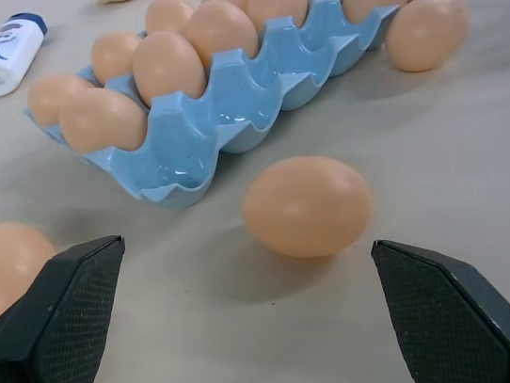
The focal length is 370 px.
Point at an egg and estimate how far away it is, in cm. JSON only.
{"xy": [167, 65], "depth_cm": 20.9}
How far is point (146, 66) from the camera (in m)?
0.211
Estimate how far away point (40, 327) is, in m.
0.060
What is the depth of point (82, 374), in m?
0.072
